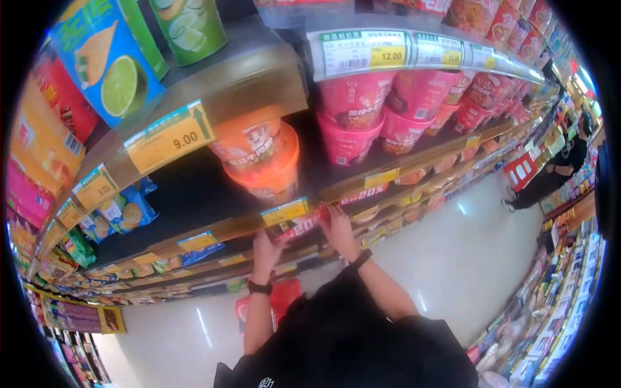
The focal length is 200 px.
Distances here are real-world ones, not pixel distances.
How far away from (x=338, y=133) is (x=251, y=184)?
154 millimetres

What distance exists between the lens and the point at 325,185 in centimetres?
43.3

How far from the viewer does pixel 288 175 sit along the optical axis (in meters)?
0.298

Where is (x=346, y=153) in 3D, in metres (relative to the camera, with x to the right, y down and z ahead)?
(0.066, -0.063, 0.339)

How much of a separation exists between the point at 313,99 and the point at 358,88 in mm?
90

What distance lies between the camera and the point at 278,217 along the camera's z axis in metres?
0.369

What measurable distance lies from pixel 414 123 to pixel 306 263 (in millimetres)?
1162

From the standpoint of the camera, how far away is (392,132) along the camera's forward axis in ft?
1.094

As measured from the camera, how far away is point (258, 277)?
0.442 meters

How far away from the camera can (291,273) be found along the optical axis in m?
1.300

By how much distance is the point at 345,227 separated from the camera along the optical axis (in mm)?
493

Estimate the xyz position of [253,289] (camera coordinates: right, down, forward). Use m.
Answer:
(-0.140, 0.252, 0.446)

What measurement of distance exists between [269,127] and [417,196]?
78.5cm

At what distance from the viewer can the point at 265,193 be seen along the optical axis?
0.298 m

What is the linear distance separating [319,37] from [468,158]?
2.874 ft

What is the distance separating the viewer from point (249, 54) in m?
0.164

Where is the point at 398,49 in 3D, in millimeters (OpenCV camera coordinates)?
(79, -123, 128)
